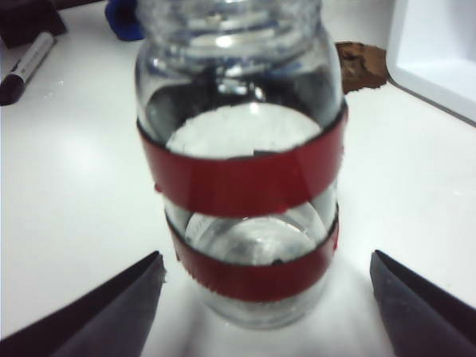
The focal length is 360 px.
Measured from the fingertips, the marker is 315 millimetres away.
